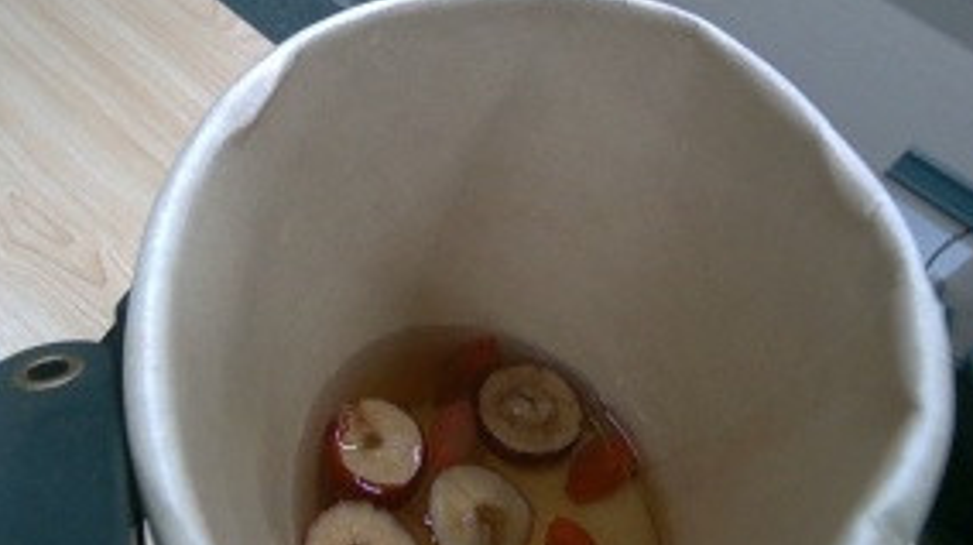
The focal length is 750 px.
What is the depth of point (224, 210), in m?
0.079
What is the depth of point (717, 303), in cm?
9.9
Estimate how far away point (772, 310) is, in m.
0.089
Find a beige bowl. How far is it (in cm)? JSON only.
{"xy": [512, 159], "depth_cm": 11.7}
